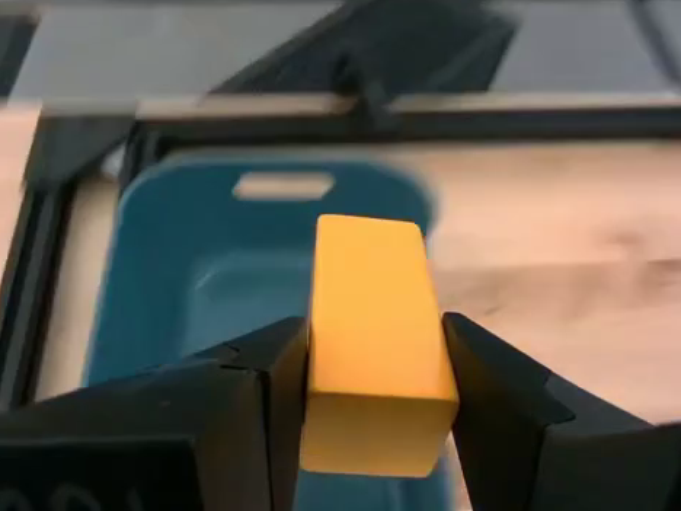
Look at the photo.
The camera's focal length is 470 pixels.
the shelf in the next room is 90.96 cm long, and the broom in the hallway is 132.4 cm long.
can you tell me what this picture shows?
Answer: a black gripper is holding an orange block above a teal tray on a light wooden surface.
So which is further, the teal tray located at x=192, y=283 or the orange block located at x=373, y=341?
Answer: The teal tray is further.
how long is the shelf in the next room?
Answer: 90.96 cm
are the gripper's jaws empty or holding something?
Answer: holding something
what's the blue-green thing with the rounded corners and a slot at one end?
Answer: a plastic tray
